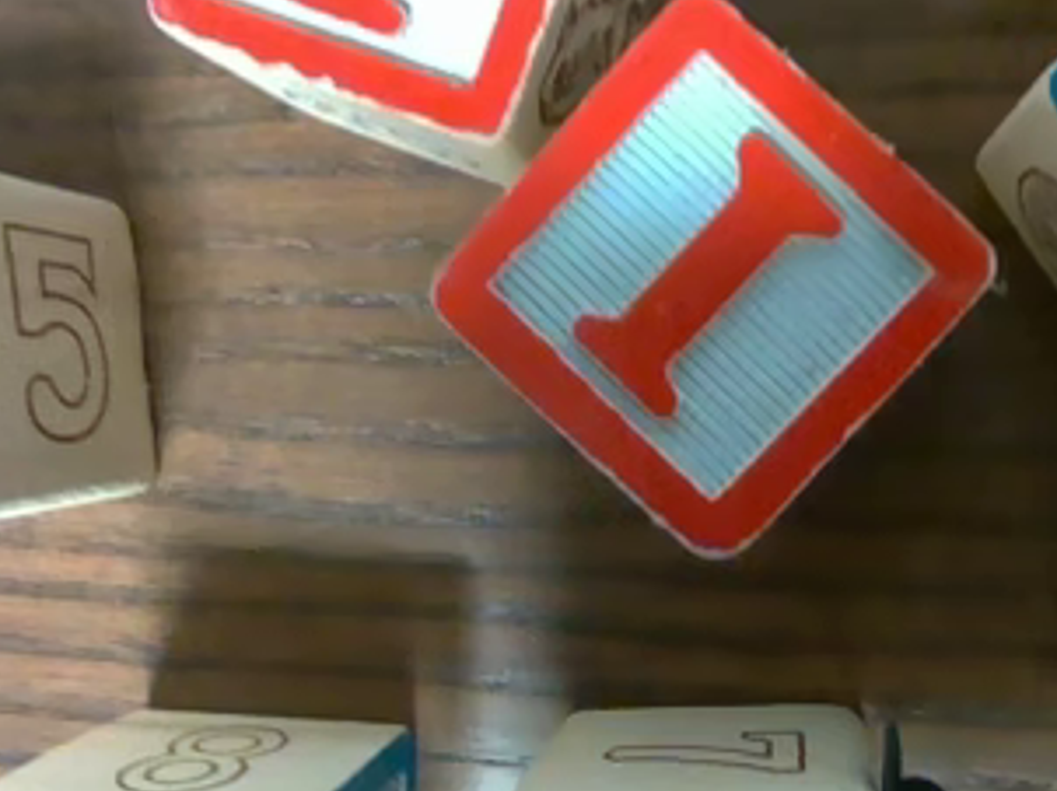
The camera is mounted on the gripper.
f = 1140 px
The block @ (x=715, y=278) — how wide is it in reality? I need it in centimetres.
3.0 cm.
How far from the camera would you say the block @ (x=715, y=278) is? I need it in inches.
3.2 in.
